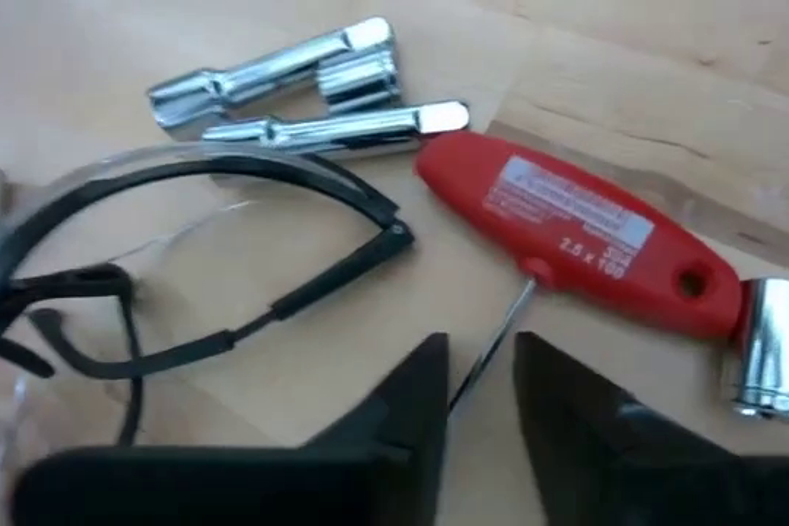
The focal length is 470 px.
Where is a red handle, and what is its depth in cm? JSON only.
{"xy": [589, 240], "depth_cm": 8.4}
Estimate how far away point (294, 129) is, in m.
0.100
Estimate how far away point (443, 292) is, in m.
0.092
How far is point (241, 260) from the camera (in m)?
0.094
